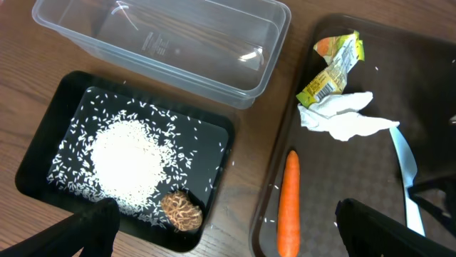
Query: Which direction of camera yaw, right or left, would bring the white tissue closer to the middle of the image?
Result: right
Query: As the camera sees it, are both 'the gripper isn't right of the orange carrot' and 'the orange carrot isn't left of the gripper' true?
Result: yes
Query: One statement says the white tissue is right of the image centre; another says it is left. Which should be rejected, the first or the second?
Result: the second
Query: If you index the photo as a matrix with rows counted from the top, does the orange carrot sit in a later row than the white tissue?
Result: yes
